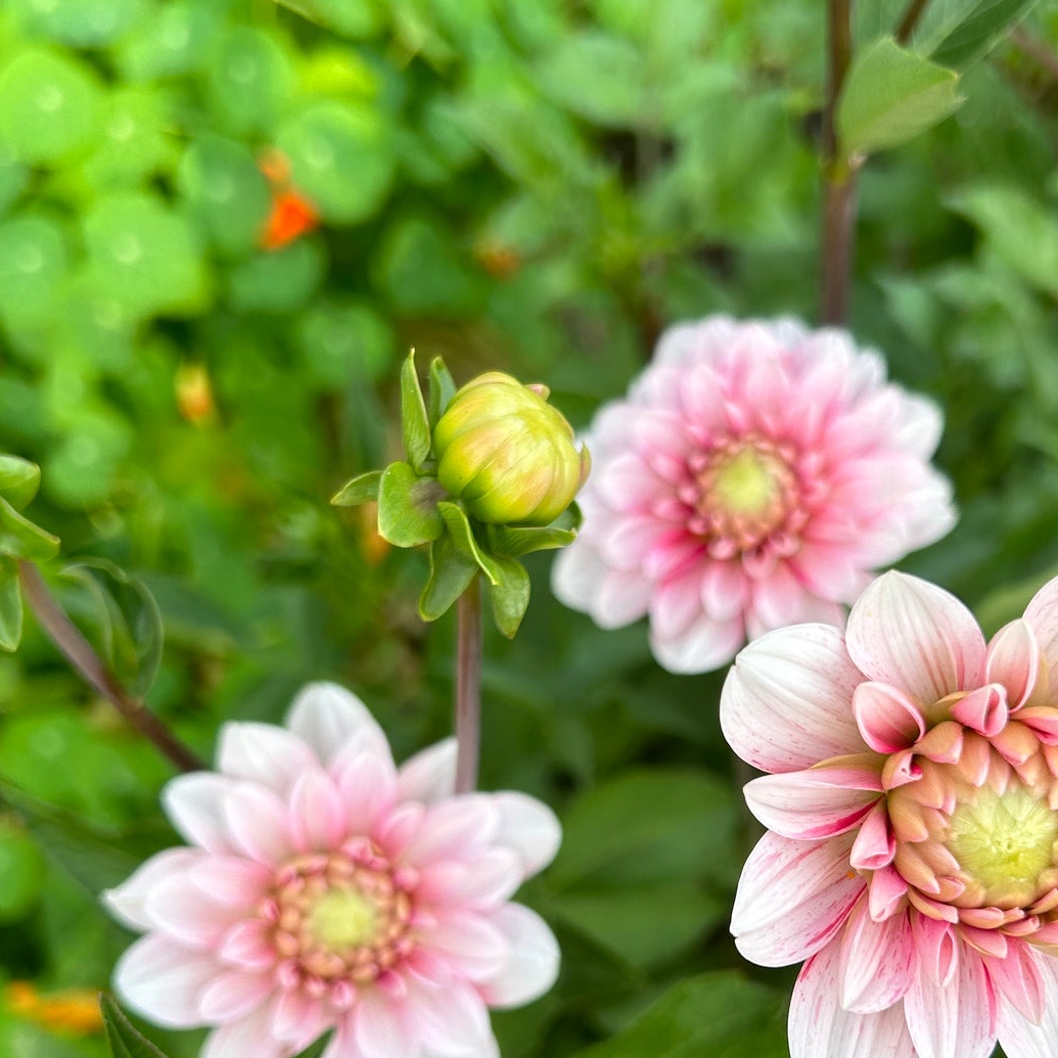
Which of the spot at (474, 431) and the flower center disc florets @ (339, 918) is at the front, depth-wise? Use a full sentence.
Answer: Between the spot at (474, 431) and the flower center disc florets @ (339, 918), the one that comes first in depth is the spot at (474, 431).
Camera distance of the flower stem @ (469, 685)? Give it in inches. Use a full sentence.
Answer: The range from the camera to the flower stem @ (469, 685) is 14.7 inches.
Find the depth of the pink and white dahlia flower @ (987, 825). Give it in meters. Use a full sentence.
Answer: In this image, the depth of the pink and white dahlia flower @ (987, 825) is roughly 0.309 meters.
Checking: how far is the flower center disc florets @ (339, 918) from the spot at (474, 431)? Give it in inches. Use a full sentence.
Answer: The vector from the flower center disc florets @ (339, 918) to the spot at (474, 431) has a length of 4.5 inches.
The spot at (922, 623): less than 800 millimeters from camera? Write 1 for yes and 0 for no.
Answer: 1
